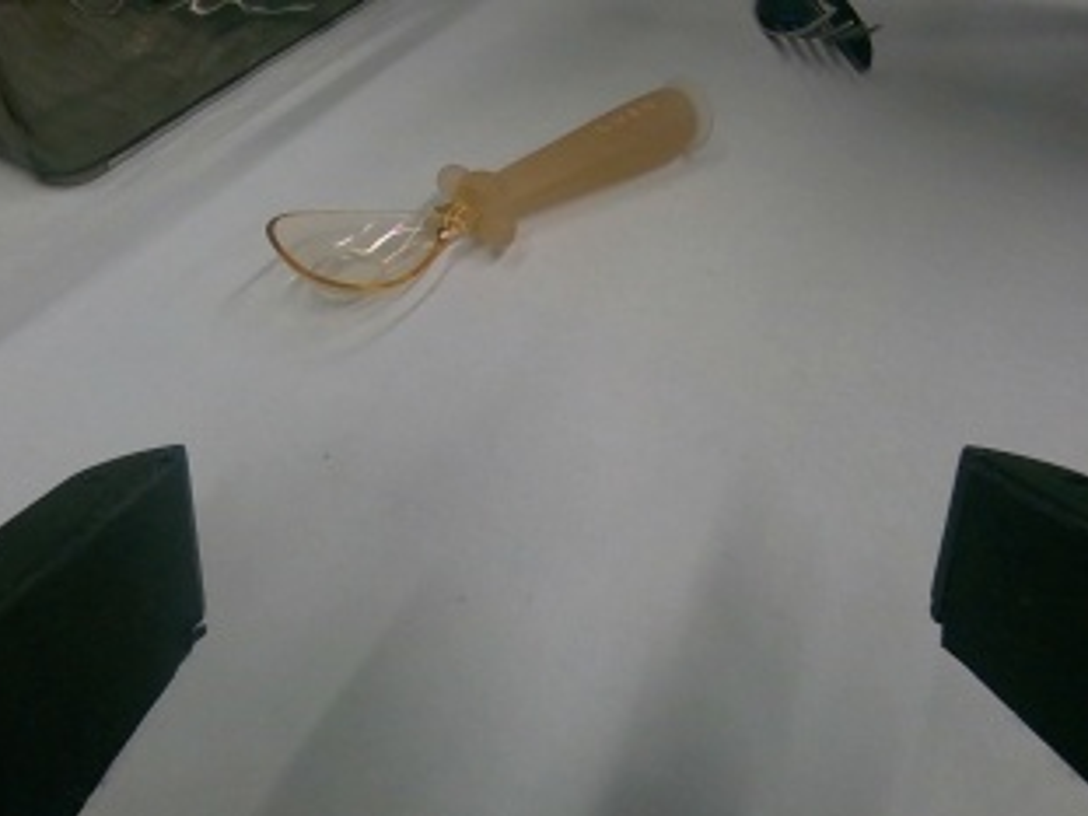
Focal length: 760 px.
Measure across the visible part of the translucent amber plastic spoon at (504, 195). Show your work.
Physical size ≈ 11.7 cm
Edges: (293, 266), (705, 128)
Size in the image = √((705 - 293)² + (266 - 128)²) = 434 px
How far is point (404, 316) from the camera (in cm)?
17.2
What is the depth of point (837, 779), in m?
0.118
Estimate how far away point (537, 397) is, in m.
0.161
